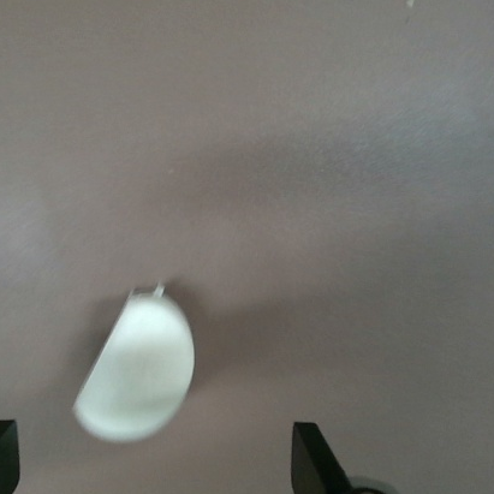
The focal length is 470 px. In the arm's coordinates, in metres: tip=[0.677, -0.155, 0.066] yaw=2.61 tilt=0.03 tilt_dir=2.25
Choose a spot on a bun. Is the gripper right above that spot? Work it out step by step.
Bun: pixel (136, 368)
Spot straight below the gripper: (157, 415)
Gap right in the picture ≈ -0.009 m
Gap up in the picture ≈ 0.020 m
Picture right, in the arm's axes = (cos(yaw), sin(yaw)) = (cos(2.61), sin(2.61)) = (-0.862, 0.507)
Picture up, in the arm's axes = (-sin(yaw), cos(yaw)) = (-0.507, -0.862)
Move = gap right × picture right + gap up × picture up = -0.009 × (-0.862, 0.507) + 0.020 × (-0.507, -0.862) = (-0.002, -0.022) m
New position = tip + move = (0.677, -0.155) + (-0.002, -0.022) = (0.675, -0.177) m
Length of the move = √((-0.002)² + (-0.022)²) = 0.022 m
Lined up (within 0.02 m)? 0.022 ≥ 0.02, so no
